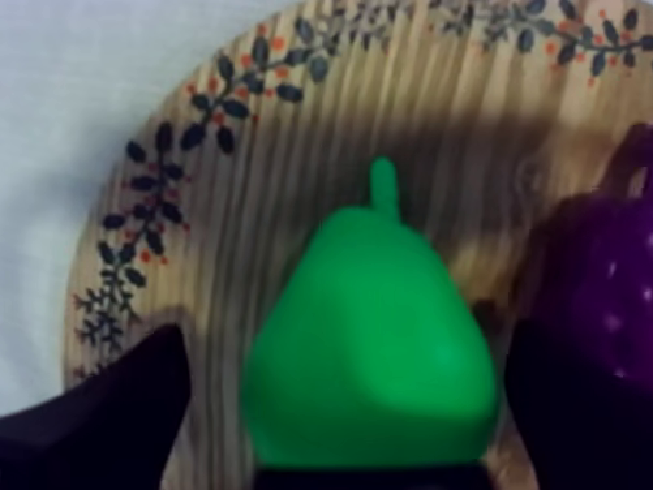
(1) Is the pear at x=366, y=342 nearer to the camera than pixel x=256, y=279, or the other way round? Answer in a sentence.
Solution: Checking pixel x=256, y=279 against the pear at x=366, y=342, the one with less depth is the pear at x=366, y=342.
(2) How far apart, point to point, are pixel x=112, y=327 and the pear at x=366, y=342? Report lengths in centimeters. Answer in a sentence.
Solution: As the crow flies, pixel x=112, y=327 to the pear at x=366, y=342 is 10cm.
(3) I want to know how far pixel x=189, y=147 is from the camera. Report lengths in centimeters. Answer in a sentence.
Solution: In camera coordinates, pixel x=189, y=147 has a depth of 15cm.
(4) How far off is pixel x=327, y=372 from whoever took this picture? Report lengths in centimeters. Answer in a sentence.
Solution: Pixel x=327, y=372 has a depth from the camera of 11cm.
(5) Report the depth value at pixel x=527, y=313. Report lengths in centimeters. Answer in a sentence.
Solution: Relative to the camera, pixel x=527, y=313 sits at a depth of 16cm.
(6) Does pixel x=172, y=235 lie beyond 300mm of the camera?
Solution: no
